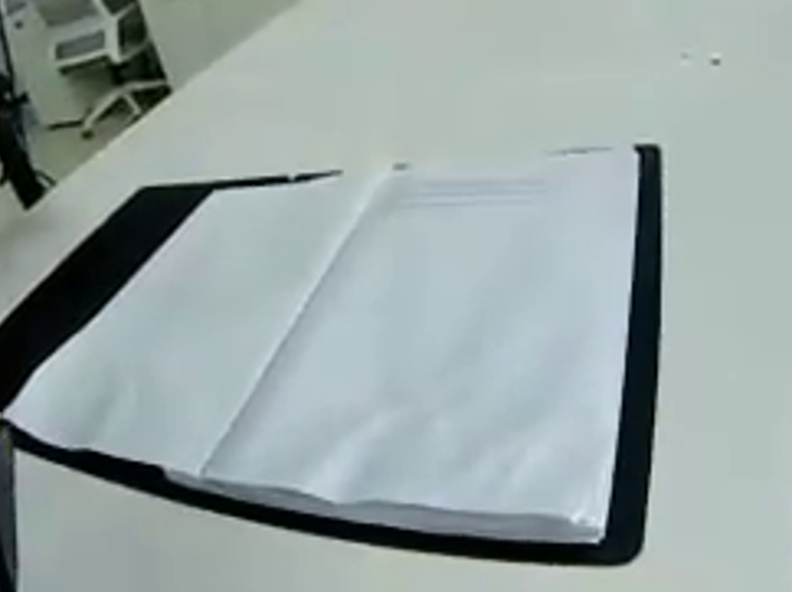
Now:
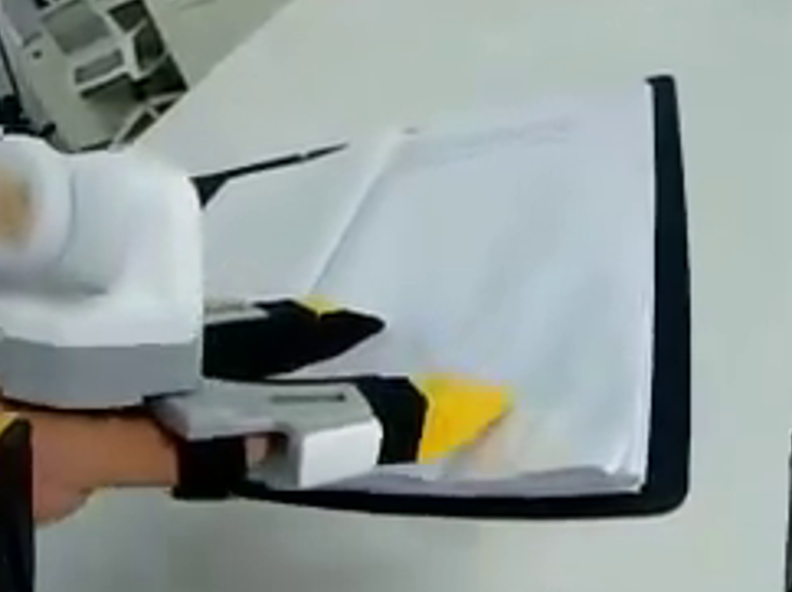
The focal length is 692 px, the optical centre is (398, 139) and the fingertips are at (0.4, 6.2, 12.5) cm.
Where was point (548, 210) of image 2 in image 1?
[530, 266]
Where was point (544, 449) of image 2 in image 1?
[513, 494]
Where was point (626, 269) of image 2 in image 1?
[601, 330]
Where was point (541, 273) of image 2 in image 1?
[519, 325]
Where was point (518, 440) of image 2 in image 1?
[488, 483]
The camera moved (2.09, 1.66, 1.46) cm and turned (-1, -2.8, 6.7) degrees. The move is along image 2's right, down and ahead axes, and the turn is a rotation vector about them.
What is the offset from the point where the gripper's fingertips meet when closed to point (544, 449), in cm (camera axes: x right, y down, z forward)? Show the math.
Same point in image 1: (513, 494)
Lens distortion: too large to triangulate
Depth by eye: about 22.6 cm
Right of the camera: about 5.2 cm
Down from the camera: about 11.1 cm
Offset = (right, down, depth) - fingertips = (5.2, 11.1, 22.6) - (0.4, 6.2, 12.5) = (4.8, 4.9, 10.1) cm
Would the fingertips close on that exact spot? no
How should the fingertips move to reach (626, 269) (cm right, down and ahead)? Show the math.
Same point in image 1: (601, 330)
Lens distortion: too large to triangulate
Depth by eye: about 29.2 cm
Right of the camera: about 10.2 cm
Down from the camera: about 5.8 cm
Offset = (right, down, depth) - fingertips = (10.2, 5.8, 29.2) - (0.4, 6.2, 12.5) = (9.8, -0.4, 16.7) cm
Would the fingertips close on that exact spot? no
